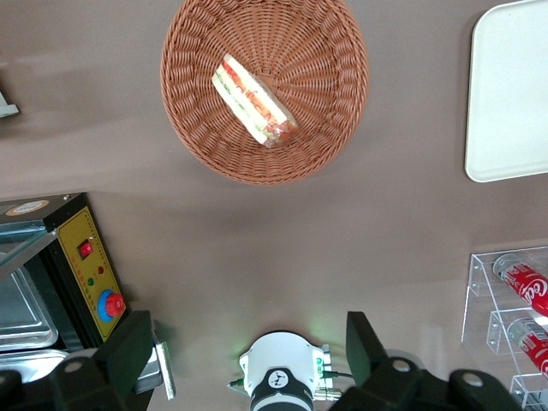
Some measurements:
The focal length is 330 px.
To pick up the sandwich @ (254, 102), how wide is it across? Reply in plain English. About 54 mm.
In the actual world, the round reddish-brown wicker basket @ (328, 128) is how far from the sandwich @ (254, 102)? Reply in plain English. Just about 138 mm.
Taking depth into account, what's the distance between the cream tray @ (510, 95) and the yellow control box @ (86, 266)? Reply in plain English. 749 mm or so.
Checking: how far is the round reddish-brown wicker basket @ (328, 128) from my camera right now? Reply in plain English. 516 mm, roughly.
